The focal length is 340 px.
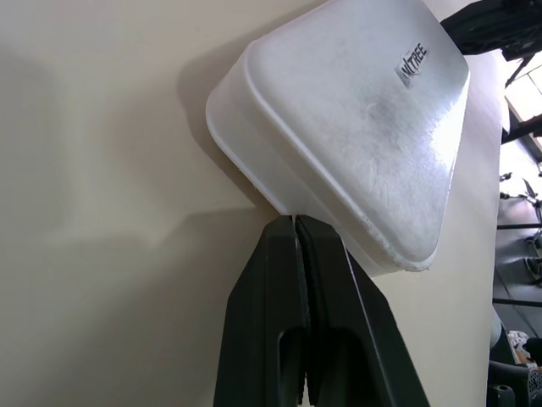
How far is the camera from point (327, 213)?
0.093m

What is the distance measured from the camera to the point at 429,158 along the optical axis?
119 millimetres

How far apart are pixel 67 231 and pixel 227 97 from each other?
0.051 m

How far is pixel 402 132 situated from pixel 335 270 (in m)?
0.069

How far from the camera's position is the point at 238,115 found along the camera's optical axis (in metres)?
0.088

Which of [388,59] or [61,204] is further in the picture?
[388,59]

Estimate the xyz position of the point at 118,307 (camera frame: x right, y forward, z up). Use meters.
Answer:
(-0.035, 0.076, -0.023)

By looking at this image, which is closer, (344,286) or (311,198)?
(344,286)

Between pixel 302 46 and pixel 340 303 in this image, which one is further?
pixel 302 46

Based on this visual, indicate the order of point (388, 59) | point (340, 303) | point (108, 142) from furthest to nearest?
point (388, 59) > point (108, 142) > point (340, 303)

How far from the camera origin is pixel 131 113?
3.63 inches

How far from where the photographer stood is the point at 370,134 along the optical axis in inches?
3.95

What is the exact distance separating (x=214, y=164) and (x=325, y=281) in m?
0.055

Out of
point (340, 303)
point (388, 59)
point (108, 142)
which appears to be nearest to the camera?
point (340, 303)

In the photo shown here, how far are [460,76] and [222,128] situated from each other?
151 mm

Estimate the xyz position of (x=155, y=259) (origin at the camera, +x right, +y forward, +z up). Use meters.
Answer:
(-0.029, 0.083, -0.014)

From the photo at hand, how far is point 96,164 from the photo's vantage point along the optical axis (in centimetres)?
8.3

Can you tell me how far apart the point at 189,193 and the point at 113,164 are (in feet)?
0.069

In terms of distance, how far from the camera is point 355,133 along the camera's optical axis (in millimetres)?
96

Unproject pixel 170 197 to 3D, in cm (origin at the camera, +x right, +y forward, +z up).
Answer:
(-2.7, 9.1, 0.2)

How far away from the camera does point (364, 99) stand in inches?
4.19

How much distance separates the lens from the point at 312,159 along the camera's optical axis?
0.085 m

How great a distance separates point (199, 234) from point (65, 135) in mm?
41
